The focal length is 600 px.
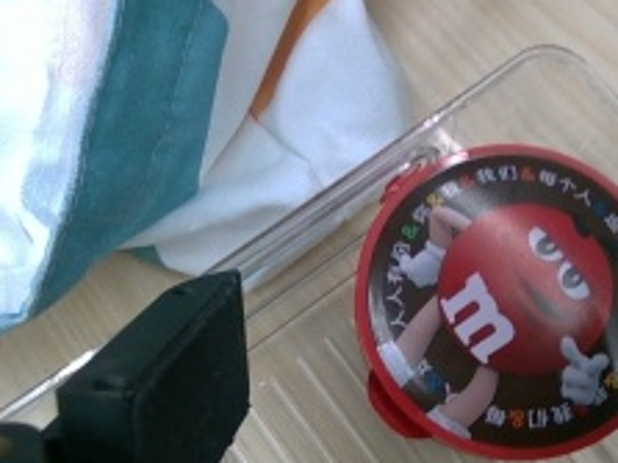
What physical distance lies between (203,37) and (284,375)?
10.1 cm

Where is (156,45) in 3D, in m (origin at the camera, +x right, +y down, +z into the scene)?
(-0.033, -0.042, 0.147)

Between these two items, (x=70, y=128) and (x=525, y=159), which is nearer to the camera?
(x=525, y=159)

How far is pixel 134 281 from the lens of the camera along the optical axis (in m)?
0.210

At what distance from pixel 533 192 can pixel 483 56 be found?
0.120 metres

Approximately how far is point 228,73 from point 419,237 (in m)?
0.092

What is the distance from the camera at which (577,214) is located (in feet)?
0.370

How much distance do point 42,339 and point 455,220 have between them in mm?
150

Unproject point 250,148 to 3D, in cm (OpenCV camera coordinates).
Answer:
(-1.7, -2.6, 19.8)

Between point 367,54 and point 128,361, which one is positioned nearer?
point 128,361

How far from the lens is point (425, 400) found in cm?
10.7

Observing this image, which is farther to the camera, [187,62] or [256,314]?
[256,314]

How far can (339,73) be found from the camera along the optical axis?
188 mm

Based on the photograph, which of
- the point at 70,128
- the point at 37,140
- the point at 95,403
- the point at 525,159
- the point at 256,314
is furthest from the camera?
the point at 256,314

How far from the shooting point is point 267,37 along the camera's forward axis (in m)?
0.189

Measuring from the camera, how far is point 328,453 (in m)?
0.182

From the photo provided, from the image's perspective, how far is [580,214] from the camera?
0.113 m

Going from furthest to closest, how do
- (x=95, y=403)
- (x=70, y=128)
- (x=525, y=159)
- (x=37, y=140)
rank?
(x=37, y=140), (x=70, y=128), (x=525, y=159), (x=95, y=403)

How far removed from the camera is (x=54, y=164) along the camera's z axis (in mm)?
176

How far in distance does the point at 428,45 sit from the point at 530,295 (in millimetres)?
141

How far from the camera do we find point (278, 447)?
185 mm

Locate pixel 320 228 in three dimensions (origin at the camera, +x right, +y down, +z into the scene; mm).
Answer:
(4, -1, 195)

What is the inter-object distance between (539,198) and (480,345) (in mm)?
32
